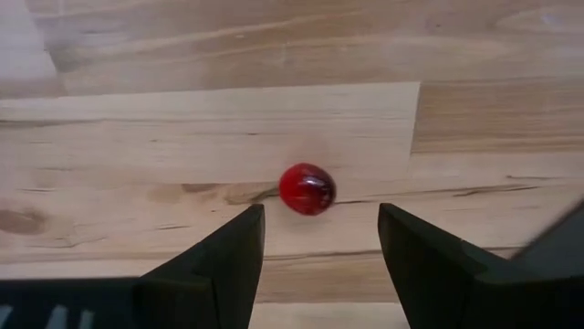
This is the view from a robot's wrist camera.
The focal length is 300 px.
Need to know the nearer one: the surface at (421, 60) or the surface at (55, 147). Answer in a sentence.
Depth-wise, of the surface at (421, 60) and the surface at (55, 147), the nearer is the surface at (421, 60).
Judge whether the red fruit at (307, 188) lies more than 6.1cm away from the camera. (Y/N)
Y
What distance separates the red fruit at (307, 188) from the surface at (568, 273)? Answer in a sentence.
A straight line from the red fruit at (307, 188) to the surface at (568, 273) would be 16.0cm long.
